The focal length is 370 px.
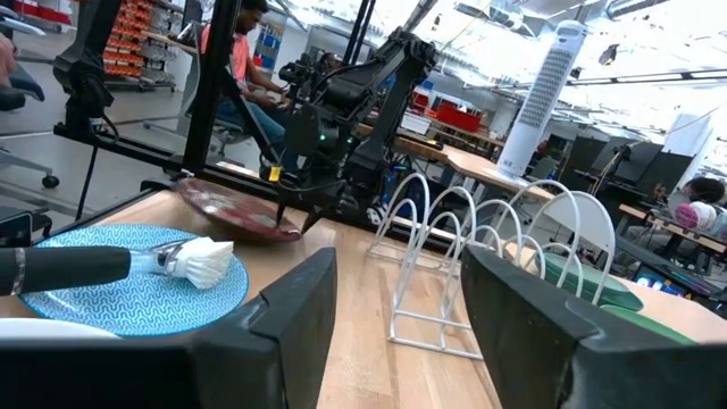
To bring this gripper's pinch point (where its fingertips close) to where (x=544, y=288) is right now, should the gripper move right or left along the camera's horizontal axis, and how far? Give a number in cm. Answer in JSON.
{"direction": "right", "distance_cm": 2.8}

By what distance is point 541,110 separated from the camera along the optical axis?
2.037 meters

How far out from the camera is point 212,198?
2.260 feet

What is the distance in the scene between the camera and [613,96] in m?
4.848

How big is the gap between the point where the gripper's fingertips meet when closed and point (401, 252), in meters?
0.663

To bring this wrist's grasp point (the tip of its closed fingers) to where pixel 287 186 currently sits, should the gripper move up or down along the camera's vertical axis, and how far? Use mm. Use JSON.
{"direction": "up", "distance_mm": 46}

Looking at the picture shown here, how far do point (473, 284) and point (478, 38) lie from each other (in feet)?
17.737

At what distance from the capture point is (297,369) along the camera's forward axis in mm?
65

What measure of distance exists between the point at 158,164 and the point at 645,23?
5.498 metres

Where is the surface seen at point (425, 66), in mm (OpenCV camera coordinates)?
(126, -273, 736)

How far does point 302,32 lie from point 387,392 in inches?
196.09

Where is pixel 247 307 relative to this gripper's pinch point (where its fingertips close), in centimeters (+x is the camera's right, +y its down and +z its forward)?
(-3.2, 0.1, -4.0)

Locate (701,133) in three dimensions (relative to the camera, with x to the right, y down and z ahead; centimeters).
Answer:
(373.8, -77.2, 403.4)

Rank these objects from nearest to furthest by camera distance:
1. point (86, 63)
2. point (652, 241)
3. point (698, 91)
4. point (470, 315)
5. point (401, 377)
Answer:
point (470, 315), point (401, 377), point (86, 63), point (652, 241), point (698, 91)

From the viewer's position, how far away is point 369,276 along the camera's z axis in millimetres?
612

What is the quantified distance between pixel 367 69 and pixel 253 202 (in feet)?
1.100

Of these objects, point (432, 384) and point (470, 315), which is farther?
point (432, 384)

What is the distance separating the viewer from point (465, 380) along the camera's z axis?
17.19 inches

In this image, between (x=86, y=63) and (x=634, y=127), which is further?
(x=634, y=127)

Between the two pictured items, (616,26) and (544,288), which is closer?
(544,288)

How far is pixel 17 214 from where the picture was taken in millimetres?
368

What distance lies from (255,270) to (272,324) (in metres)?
0.473

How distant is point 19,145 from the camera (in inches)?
95.51

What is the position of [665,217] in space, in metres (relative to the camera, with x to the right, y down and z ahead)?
(2.540, 0.117, 3.067)

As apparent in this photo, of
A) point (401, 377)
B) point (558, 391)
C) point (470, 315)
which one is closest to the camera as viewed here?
point (558, 391)

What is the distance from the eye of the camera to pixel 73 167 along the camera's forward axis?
7.821ft

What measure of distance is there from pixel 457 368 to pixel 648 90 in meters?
5.640
